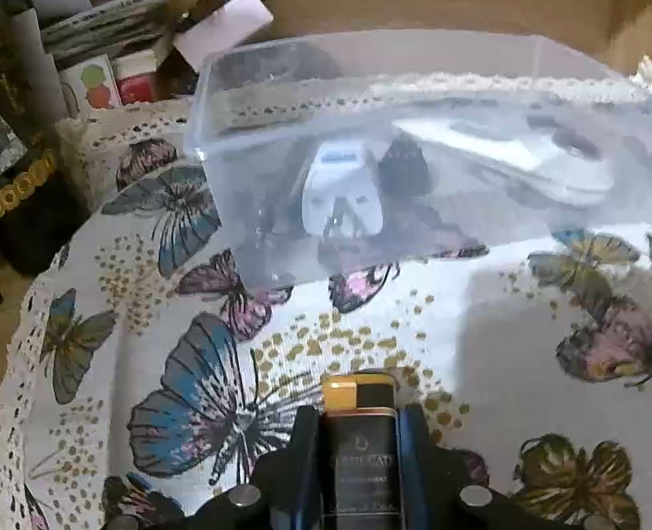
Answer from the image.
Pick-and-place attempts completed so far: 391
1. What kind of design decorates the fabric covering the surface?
It has colorful butterflies and clusters of gold spots on a white background.
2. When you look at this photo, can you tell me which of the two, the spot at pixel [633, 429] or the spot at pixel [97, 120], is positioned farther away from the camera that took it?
The spot at pixel [97, 120] is further away.
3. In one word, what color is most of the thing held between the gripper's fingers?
Black
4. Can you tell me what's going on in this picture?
A gripper holds a small dark object with a gold band above a butterfly-patterned cloth, with a clear plastic container holding a few items just beyond it.
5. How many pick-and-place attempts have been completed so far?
391 attempts
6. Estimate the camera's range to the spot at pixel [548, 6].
About 35.3 centimetres.
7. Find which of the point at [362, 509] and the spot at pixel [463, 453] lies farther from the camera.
The spot at pixel [463, 453], it's more distant.
